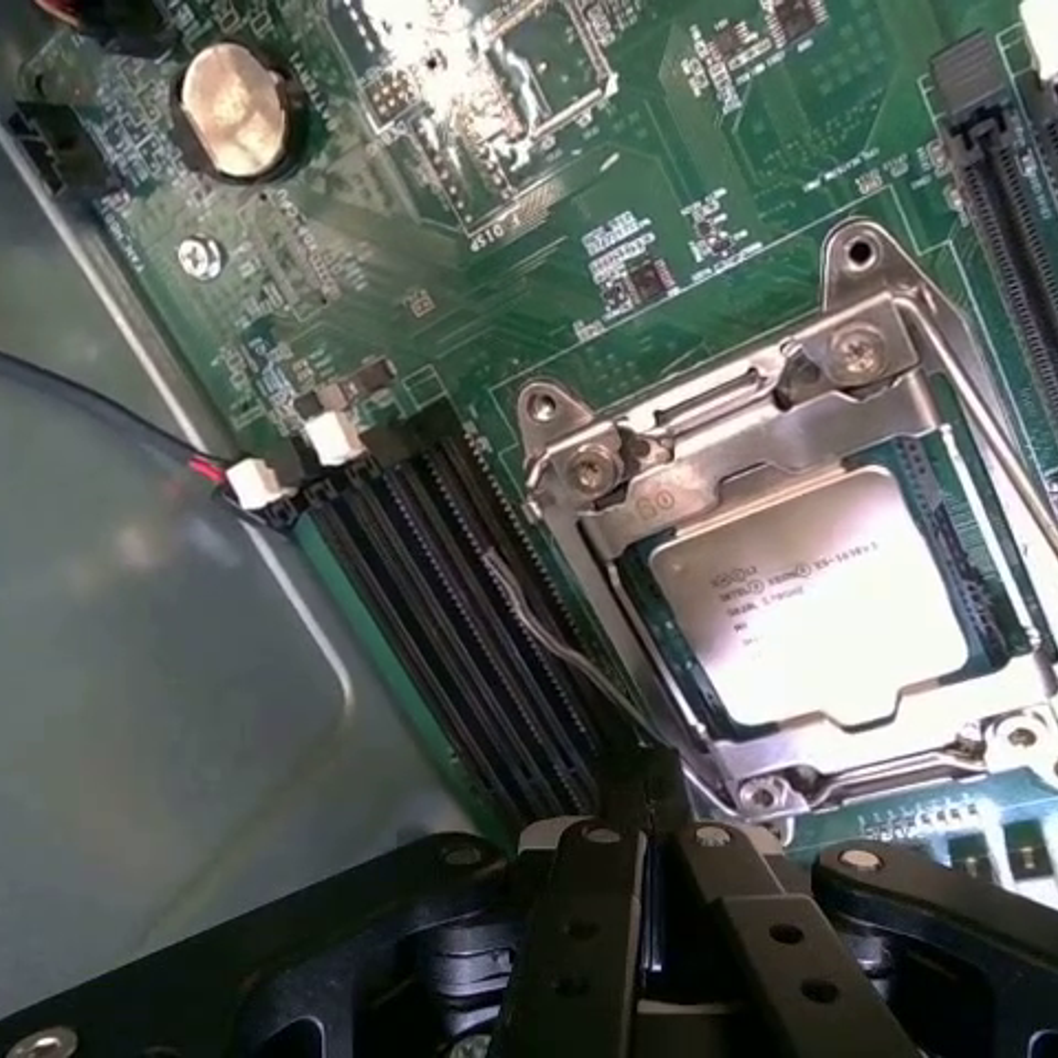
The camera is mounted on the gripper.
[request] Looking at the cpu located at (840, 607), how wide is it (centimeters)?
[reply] 4.3 centimeters
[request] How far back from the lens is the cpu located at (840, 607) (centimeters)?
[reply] 14.2 centimeters
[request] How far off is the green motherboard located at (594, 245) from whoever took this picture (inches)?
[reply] 5.5 inches
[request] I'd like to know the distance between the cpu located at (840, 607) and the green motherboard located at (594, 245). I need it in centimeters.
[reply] 7.1 centimeters
